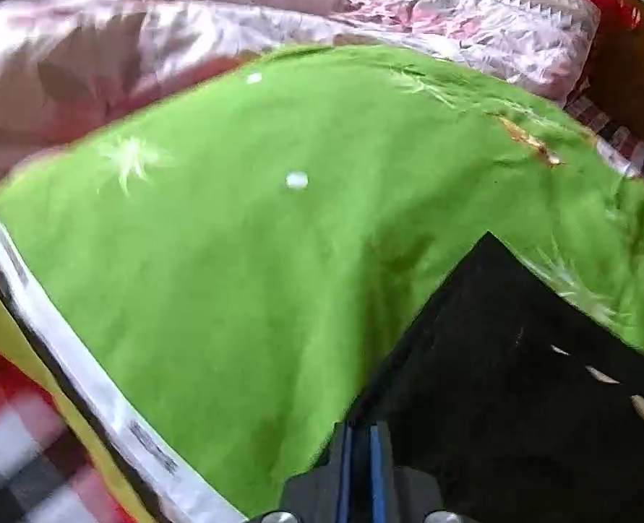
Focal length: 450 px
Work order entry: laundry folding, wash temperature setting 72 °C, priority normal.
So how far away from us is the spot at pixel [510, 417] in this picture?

14.8 cm

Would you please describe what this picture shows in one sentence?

A gripper with blue-lined jaws is at the edge of a black cloth lying on a large green printed fabric, with pinkish-white and checked fabrics around it.

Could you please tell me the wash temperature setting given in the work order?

The wash temperature setting is 72 °C.

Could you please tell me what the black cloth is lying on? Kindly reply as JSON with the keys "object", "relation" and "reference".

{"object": "black cloth", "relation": "on", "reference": "green fabric"}

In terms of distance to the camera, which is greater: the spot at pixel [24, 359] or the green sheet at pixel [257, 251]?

the spot at pixel [24, 359]

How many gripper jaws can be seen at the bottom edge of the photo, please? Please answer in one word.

Two

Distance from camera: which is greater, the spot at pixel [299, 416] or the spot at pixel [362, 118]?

the spot at pixel [362, 118]

